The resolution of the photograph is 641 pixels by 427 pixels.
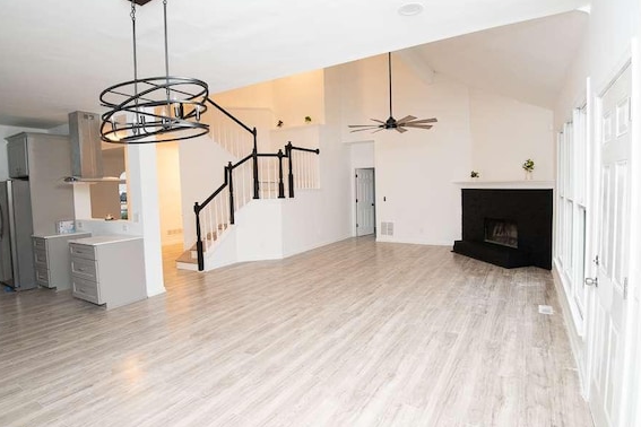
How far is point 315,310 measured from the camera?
14.3 feet

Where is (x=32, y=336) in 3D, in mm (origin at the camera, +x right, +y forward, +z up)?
(-3015, 3899, -1284)

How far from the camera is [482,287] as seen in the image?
502 centimetres

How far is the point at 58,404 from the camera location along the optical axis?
2.59 m

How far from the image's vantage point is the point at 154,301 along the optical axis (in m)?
4.96

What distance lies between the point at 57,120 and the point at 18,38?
3.61 m

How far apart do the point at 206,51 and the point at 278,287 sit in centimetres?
335

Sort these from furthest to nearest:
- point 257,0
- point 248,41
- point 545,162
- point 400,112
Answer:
1. point 400,112
2. point 545,162
3. point 248,41
4. point 257,0

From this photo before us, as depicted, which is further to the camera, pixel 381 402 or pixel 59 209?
pixel 59 209

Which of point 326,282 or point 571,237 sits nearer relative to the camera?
point 571,237

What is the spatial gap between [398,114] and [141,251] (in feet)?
21.0

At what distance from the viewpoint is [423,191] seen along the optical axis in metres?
8.62

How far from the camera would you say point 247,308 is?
176 inches

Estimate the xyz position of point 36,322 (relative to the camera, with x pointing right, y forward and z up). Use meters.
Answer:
(-3.29, 4.31, -1.26)

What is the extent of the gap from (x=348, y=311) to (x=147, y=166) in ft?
11.1

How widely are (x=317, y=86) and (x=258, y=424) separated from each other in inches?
318

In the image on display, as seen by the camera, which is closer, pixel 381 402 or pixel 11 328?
pixel 381 402

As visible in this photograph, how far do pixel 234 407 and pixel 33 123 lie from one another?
245 inches

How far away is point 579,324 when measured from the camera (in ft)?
9.82

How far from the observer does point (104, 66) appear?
3487 millimetres

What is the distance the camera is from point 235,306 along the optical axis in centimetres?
458

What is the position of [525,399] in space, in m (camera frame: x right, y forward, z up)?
(1.38, 2.43, -1.25)

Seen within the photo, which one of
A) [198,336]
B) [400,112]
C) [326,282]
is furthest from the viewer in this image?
[400,112]
